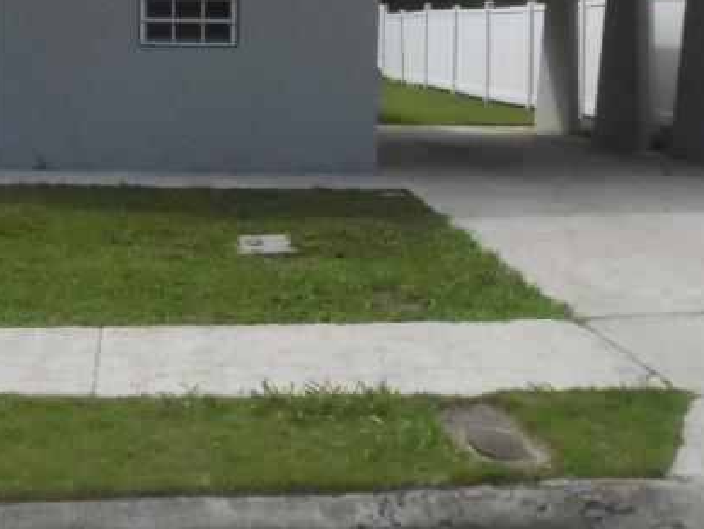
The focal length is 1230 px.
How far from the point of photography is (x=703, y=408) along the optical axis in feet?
19.6

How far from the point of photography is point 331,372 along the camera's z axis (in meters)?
6.19

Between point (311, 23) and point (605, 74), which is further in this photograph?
point (605, 74)

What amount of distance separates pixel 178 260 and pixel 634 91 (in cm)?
855

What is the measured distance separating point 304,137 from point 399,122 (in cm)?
745

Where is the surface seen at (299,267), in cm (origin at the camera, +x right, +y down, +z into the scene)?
(-35, 1, 820)

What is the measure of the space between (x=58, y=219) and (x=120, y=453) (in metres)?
4.48

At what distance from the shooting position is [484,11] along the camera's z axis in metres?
23.3

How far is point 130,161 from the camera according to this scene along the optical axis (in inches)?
447

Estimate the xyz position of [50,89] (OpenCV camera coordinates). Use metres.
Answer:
(-2.79, -1.61, 11.13)

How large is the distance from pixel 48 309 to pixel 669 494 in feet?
11.9

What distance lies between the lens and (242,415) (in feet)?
18.0

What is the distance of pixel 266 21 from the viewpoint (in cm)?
1134

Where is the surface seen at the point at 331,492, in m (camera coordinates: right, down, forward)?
(-0.09, 0.86, 4.86)

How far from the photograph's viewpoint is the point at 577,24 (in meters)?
17.8

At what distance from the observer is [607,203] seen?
36.2 feet

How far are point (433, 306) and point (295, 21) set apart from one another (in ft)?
15.5

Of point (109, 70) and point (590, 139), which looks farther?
point (590, 139)

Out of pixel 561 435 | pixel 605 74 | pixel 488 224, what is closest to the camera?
pixel 561 435

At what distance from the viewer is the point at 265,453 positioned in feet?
16.7

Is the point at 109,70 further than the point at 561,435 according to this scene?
Yes

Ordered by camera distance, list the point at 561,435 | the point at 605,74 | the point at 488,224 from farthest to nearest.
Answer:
the point at 605,74, the point at 488,224, the point at 561,435

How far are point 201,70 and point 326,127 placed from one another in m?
1.29
